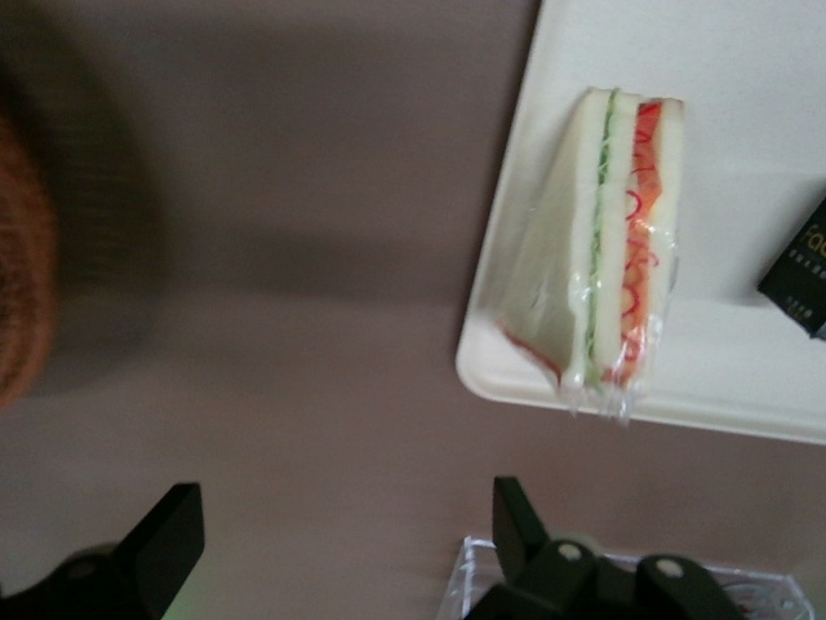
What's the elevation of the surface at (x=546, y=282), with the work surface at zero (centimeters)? 6.4 cm.
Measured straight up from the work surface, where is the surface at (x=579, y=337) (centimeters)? 9.2 cm.
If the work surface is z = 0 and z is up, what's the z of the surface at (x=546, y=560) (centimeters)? 21.4 cm.
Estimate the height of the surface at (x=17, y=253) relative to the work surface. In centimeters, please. 6.1 cm.
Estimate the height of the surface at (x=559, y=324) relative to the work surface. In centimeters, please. 8.2 cm.
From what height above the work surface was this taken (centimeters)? 27.6 cm.
